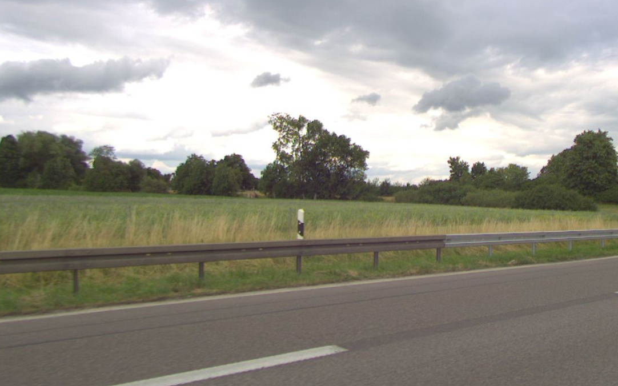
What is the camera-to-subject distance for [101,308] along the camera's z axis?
8084mm

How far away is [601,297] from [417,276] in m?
3.66

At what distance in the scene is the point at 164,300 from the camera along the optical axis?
28.5 feet

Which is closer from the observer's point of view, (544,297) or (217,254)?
(544,297)

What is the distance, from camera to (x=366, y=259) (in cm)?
1465

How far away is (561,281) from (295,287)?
5217mm

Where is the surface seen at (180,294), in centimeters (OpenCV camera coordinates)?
(-196, 152, 900)

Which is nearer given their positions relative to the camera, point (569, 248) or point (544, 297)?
point (544, 297)

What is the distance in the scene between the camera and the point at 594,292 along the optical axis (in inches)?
362

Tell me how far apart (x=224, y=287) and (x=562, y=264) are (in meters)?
8.69

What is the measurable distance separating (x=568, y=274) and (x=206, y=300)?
25.1ft

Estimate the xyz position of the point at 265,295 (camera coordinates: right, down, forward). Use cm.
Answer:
(-67, 157, 914)

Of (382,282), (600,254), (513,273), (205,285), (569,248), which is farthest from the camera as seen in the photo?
(569,248)

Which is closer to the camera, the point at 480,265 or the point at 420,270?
the point at 420,270

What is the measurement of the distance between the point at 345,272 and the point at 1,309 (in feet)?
19.2

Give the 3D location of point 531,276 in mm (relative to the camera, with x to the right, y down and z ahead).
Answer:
(4677, 1672, 11456)

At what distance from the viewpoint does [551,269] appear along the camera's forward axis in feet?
41.0

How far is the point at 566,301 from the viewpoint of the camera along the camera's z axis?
27.5ft

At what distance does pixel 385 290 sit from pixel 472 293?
57.7 inches

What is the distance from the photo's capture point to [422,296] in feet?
29.4

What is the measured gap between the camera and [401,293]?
9.38 m

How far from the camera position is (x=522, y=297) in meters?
8.69

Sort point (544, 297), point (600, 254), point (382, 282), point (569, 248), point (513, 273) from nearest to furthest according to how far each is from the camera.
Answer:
point (544, 297) → point (382, 282) → point (513, 273) → point (600, 254) → point (569, 248)
